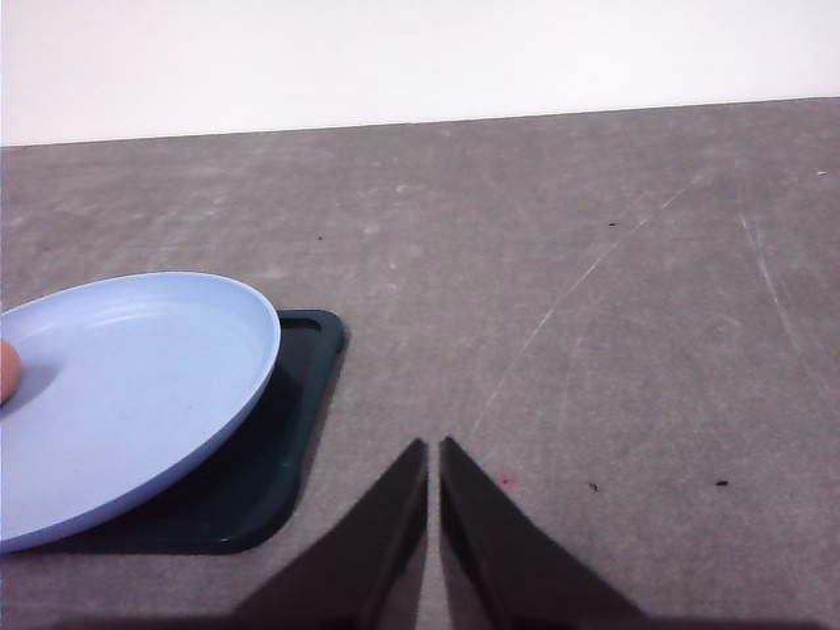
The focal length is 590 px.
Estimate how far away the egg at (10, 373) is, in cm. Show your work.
True span ~ 2.7 cm
Edge pixels: (10, 343), (10, 395)
Span in pixels = 395 - 343 = 52 px
Distance from the camera = focal length * true span / span in pixels = 590 * 2.7 / 52 = 30.6 cm
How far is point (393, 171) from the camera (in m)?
0.575
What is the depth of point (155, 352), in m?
0.337
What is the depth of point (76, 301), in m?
0.362
